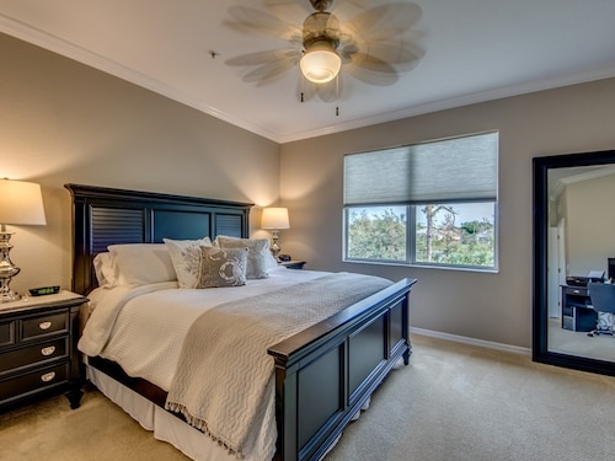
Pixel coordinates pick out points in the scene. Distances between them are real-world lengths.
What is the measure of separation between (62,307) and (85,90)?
186cm

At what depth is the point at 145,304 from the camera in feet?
7.02

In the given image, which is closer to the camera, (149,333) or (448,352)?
(149,333)

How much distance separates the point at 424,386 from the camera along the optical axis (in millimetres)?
2638

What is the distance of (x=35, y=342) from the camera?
212cm

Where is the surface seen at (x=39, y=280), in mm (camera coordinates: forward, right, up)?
(2495, -2115, -397)

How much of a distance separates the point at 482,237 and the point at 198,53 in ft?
11.3

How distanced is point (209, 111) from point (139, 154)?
1081 mm

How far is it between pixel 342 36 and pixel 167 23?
1287 mm

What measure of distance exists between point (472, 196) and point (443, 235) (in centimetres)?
56

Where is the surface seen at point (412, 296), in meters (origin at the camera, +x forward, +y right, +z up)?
(3.95, 1.30, -0.82)

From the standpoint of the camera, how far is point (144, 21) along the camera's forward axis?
88.6 inches

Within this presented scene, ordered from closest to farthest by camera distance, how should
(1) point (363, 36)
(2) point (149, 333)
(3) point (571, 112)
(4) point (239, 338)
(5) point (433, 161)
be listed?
(4) point (239, 338) < (2) point (149, 333) < (1) point (363, 36) < (3) point (571, 112) < (5) point (433, 161)

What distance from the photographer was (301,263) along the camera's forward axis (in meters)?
4.54

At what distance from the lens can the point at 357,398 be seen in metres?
2.12

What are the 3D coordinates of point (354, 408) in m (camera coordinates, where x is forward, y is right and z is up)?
(2.08, 0.31, -1.15)

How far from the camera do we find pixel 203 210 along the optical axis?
3.71 meters

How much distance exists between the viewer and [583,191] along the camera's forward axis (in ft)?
9.88

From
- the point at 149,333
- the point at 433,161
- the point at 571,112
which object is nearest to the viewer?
the point at 149,333

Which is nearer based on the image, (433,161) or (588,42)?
(588,42)

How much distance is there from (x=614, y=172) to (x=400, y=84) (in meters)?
2.09

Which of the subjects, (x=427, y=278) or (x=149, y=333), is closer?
(x=149, y=333)

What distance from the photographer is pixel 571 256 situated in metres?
3.03
